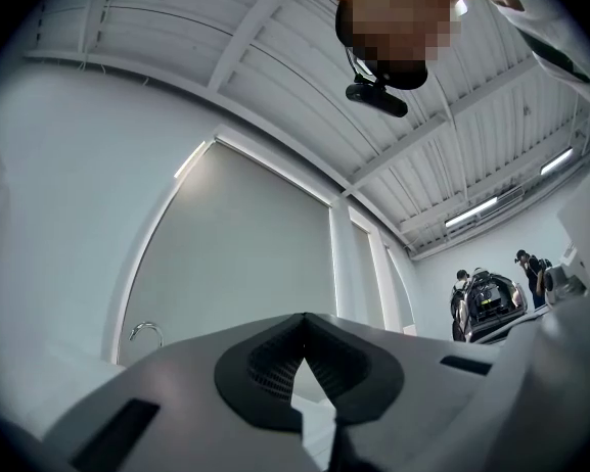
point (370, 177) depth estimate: 1826mm.
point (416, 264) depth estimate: 3322mm.
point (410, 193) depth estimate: 2188mm.
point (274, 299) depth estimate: 1030mm.
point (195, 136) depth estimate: 990mm.
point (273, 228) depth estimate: 1318mm.
